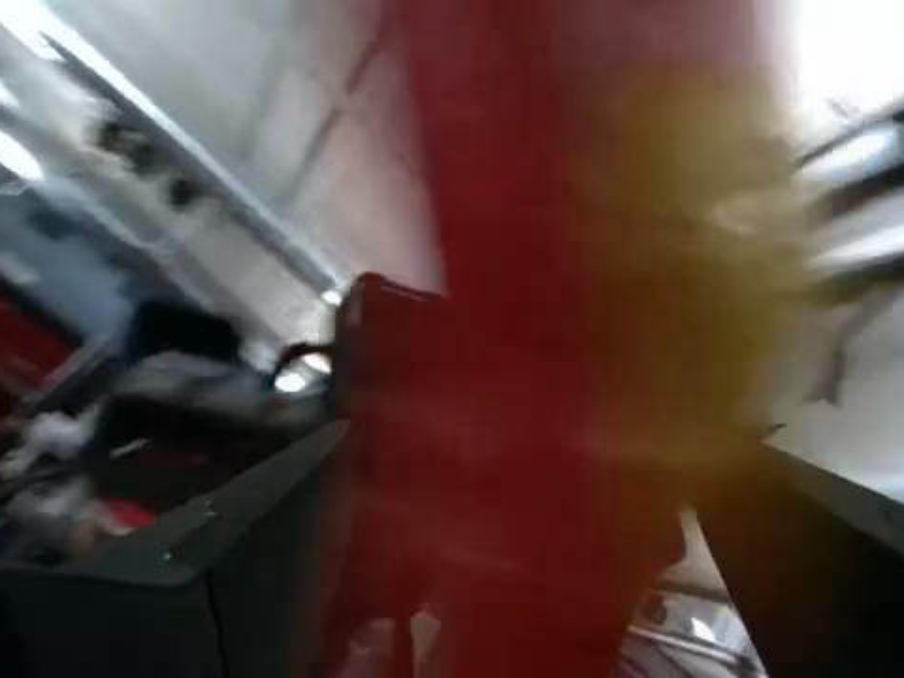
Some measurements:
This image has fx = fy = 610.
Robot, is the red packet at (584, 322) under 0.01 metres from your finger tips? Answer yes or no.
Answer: No.
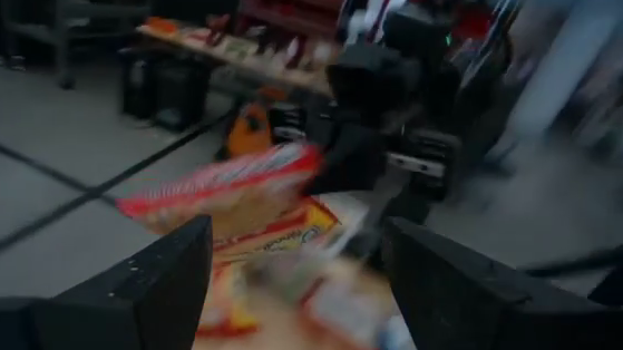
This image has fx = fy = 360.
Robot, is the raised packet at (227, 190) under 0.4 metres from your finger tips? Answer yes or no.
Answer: Yes.
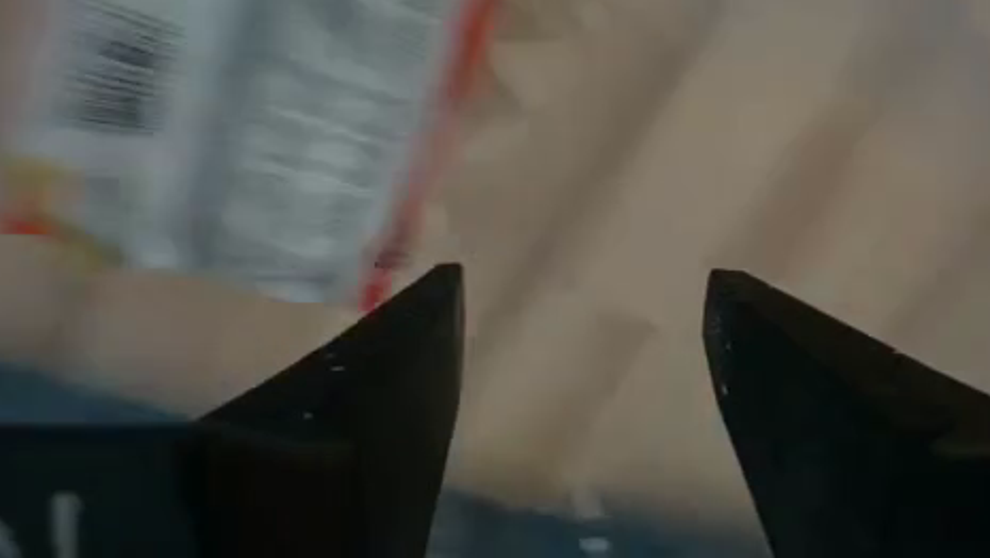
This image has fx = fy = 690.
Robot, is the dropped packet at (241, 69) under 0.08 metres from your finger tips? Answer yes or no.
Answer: No.
